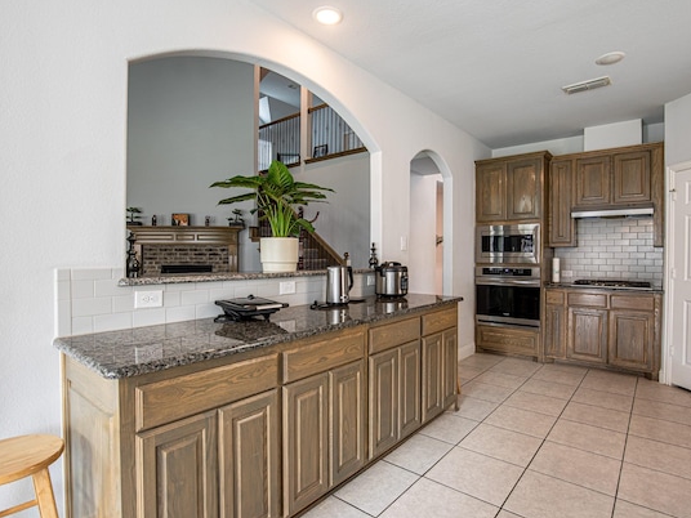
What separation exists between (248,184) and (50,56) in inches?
41.2

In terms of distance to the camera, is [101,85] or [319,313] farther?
[319,313]

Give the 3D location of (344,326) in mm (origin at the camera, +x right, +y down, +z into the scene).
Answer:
(-1, 349, 2036)

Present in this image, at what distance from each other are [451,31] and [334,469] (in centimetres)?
278

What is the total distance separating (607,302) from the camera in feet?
13.7

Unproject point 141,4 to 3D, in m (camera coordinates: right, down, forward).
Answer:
(-0.96, -1.20, 1.91)

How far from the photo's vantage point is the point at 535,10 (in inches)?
93.8

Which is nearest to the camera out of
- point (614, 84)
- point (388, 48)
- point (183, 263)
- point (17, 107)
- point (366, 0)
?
point (17, 107)

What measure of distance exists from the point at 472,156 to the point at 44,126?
443 centimetres

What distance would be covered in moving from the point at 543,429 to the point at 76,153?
10.8ft

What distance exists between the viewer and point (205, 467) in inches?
57.5

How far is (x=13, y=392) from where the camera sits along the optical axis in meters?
1.56

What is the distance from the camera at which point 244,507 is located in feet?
5.25

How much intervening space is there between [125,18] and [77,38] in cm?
25

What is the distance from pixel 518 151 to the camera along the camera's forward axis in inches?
212

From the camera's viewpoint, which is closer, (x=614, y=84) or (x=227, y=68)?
(x=614, y=84)

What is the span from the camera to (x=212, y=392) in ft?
4.84

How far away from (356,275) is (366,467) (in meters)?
1.38

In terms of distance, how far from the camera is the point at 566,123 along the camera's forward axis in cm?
443

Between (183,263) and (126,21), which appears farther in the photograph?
(183,263)

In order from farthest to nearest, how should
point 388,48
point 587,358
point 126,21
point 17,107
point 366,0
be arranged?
1. point 587,358
2. point 388,48
3. point 366,0
4. point 126,21
5. point 17,107

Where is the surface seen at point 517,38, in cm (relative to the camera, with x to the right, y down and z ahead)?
(119, -153, 269)

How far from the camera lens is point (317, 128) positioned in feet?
22.0
